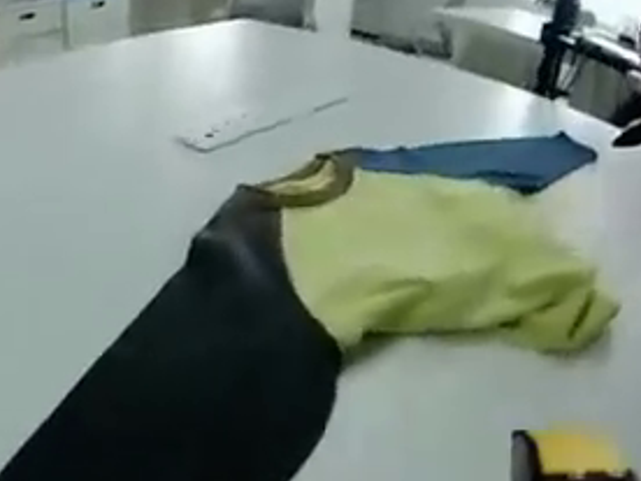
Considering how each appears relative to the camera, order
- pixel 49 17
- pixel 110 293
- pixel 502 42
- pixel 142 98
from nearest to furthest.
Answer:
pixel 110 293 < pixel 142 98 < pixel 49 17 < pixel 502 42

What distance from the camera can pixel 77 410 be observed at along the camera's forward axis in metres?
0.229

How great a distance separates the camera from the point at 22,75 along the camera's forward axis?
0.740 m

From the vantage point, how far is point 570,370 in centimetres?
30.6

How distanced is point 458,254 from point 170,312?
0.236 meters

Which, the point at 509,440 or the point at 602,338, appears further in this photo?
the point at 602,338

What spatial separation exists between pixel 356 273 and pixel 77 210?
245 mm

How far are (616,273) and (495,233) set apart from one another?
0.139 meters

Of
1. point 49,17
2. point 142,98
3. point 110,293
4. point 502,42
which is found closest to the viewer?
point 110,293

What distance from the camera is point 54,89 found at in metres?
0.669

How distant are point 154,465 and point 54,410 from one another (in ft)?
0.220

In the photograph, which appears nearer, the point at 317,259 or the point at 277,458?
the point at 277,458

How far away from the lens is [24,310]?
11.14 inches

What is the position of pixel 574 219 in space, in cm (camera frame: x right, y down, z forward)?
(28.6, -2.1, 49.4)

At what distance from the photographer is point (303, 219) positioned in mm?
413

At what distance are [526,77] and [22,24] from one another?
8.326 feet

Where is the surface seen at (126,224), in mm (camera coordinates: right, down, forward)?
(-160, -13, 383)

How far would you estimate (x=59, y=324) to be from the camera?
28.0 cm

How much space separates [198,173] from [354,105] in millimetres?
321

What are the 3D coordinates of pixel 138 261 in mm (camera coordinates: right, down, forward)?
(-134, 16, 345)

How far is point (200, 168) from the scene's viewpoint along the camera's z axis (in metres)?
0.482

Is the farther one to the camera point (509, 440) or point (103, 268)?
point (103, 268)

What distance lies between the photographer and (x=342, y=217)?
1.401ft
